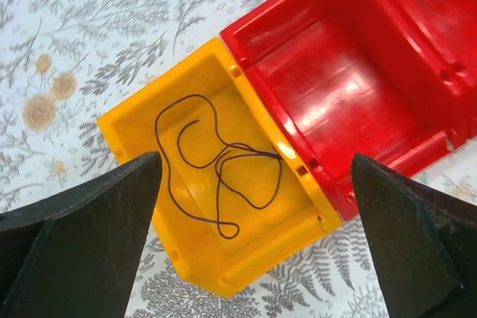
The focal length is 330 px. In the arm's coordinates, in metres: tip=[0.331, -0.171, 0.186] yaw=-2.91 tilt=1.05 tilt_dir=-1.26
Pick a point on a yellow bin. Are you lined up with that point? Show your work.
Yellow bin: pixel (220, 264)
Spot straight below the gripper: (279, 168)
Error right in the image ~ -0.049 m
Error up in the image ~ -0.081 m
Image right, in the arm's axes = (cos(yaw), sin(yaw)) = (cos(-2.91), sin(-2.91)) = (-0.973, -0.230)
Image up, in the arm's axes = (-sin(yaw), cos(yaw)) = (0.230, -0.973)
Move = error right * image right + error up * image up = -0.049 * (-0.973, -0.230) + (-0.081) * (0.230, -0.973) = (0.029, 0.090) m
New position = tip + move = (0.331, -0.171) + (0.029, 0.090) = (0.360, -0.081) m
Distance to move = sqrt(0.029**2 + 0.090**2) = 0.095 m
Lined up (within 0.02 m)? 0.095 >= 0.02, so no
